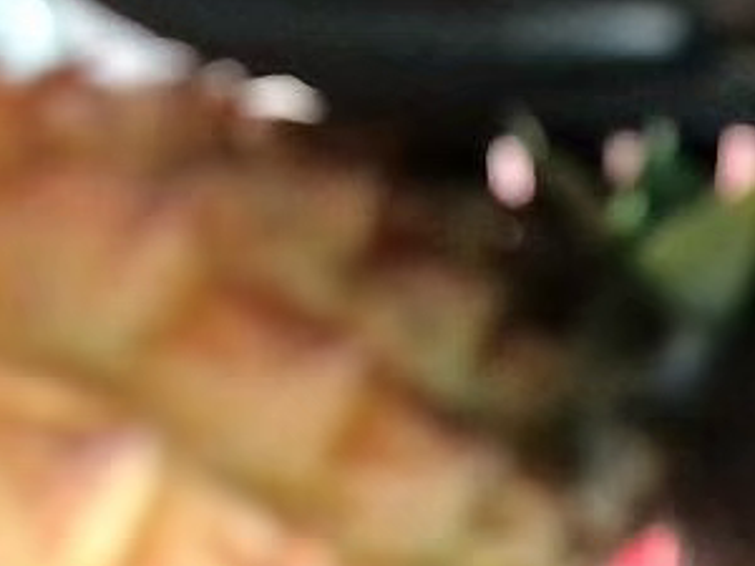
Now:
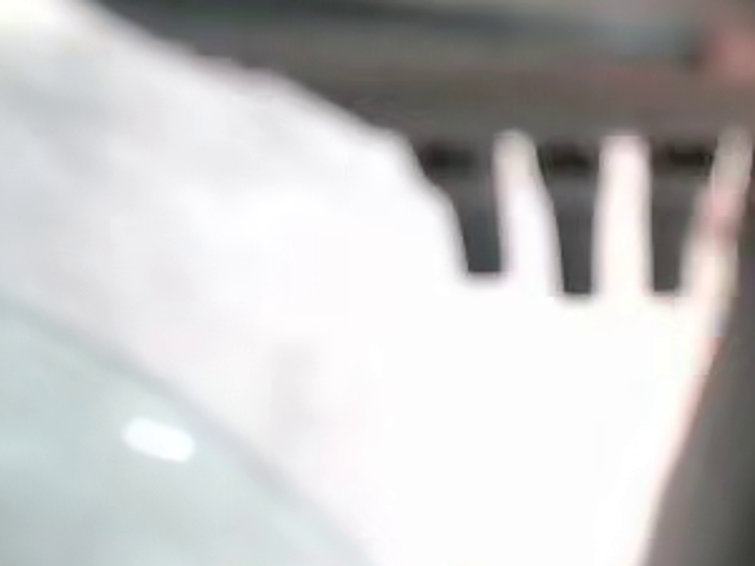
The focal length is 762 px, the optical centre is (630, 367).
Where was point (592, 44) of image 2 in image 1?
moved
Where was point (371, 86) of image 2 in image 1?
on the gripper
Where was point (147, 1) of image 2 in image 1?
on the gripper
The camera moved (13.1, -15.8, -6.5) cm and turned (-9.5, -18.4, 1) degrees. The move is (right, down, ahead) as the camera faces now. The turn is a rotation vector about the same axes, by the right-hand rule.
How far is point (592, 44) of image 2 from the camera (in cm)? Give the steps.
In image 1: it moved, so can't triangulate
Estimated depth ≈ 6.4 cm
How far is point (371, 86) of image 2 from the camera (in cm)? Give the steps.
In image 1: it moves with the camera, so can't triangulate
Estimated depth ≈ 7.1 cm
